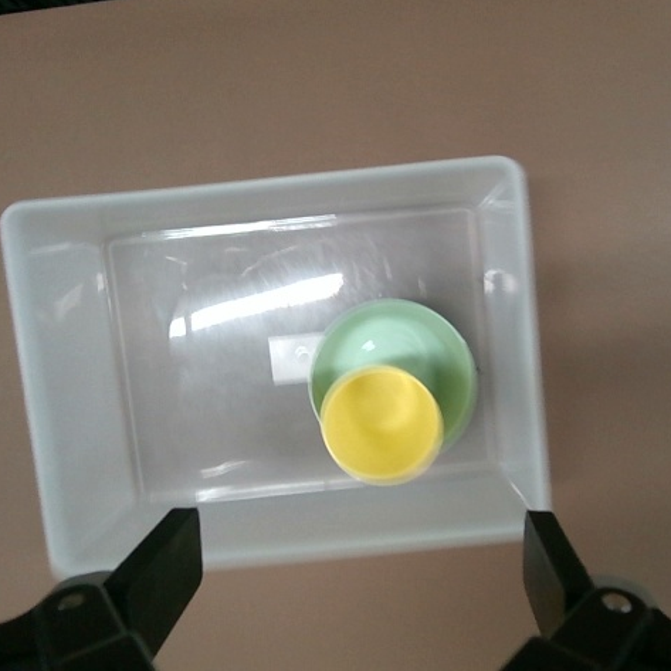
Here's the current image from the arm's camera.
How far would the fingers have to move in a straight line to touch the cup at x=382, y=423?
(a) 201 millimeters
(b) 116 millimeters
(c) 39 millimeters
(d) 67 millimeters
(a)
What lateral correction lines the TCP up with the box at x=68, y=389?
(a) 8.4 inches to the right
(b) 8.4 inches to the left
(b)
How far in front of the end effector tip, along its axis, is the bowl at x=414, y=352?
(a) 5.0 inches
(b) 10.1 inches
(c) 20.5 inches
(b)
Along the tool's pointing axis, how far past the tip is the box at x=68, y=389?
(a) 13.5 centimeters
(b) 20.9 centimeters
(b)
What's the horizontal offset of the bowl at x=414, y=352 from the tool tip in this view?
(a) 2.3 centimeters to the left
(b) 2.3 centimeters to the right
(b)
